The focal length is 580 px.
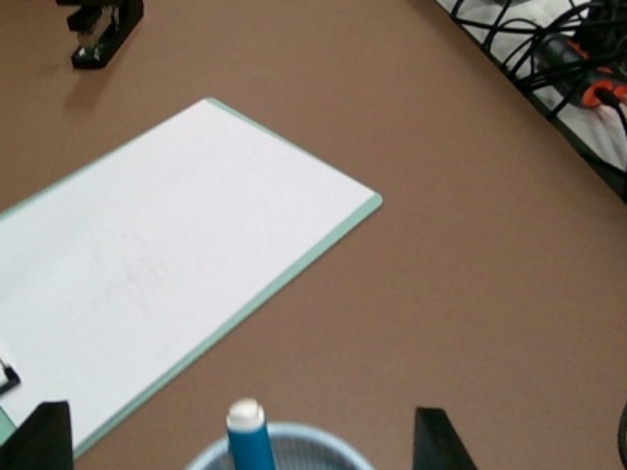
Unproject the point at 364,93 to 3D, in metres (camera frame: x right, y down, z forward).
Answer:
(0.050, -0.139, 0.567)

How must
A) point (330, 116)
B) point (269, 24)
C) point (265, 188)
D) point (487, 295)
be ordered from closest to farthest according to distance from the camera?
point (487, 295) → point (265, 188) → point (330, 116) → point (269, 24)

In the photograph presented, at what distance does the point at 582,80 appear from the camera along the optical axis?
1.732ft

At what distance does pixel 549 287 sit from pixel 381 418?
15.3cm

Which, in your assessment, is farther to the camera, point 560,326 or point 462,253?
point 462,253

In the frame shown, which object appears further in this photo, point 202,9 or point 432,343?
point 202,9

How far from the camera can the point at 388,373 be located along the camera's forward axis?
363 millimetres

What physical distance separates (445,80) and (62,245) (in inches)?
15.34

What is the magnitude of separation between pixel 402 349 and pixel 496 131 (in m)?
0.246

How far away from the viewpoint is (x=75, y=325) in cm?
38.8

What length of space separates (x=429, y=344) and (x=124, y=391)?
0.192m

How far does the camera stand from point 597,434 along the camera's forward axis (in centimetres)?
33.5

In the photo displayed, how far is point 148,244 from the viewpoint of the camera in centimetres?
43.7

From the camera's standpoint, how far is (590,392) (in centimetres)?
35.2

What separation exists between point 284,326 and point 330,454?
0.507 ft

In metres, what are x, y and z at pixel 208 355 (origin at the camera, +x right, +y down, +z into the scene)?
(-0.068, 0.077, 0.374)

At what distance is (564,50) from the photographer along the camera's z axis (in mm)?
569

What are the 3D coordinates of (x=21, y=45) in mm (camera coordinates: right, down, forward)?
(-344, -223, 657)

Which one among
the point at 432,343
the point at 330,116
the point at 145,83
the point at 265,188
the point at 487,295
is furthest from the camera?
the point at 145,83

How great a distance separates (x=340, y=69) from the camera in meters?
0.598

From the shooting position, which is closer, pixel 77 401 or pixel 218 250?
pixel 77 401

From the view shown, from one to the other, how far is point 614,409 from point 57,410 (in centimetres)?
31.6

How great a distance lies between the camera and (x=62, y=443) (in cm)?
14.4
